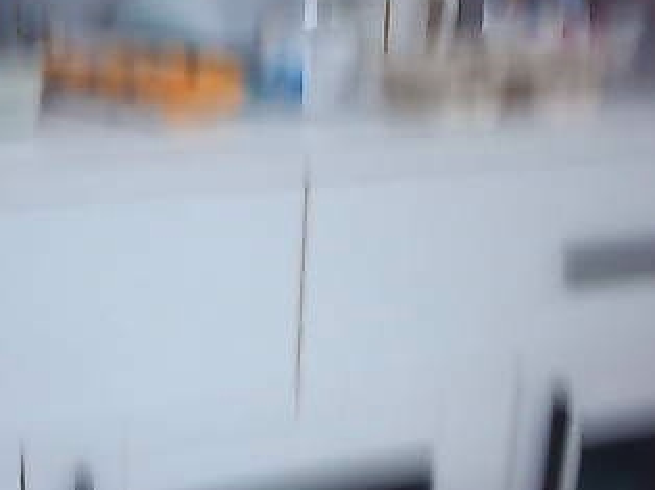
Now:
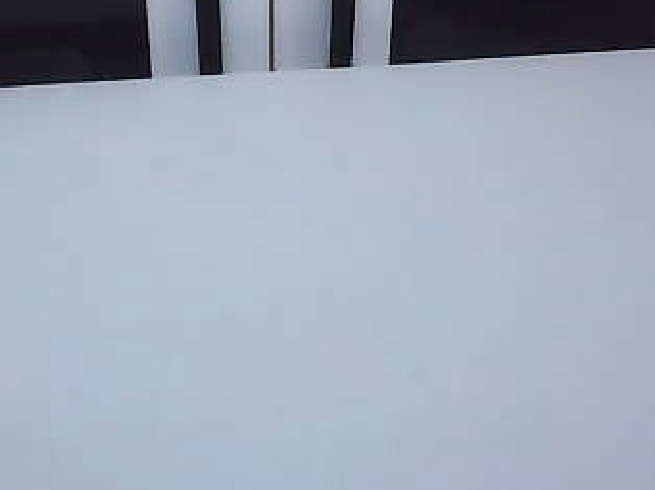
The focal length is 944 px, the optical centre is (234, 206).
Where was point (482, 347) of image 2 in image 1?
out of view
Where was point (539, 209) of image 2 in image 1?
out of view
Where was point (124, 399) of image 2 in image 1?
out of view
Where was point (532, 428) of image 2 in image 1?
out of view
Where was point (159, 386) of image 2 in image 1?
out of view
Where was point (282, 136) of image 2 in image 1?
out of view
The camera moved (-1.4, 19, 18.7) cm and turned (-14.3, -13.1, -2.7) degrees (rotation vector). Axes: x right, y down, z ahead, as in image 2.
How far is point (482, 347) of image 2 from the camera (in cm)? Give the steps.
In image 1: out of view, so can't triangulate
Depth ≈ 30.6 cm
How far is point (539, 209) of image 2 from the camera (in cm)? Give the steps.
In image 1: out of view, so can't triangulate
Depth ≈ 37.7 cm
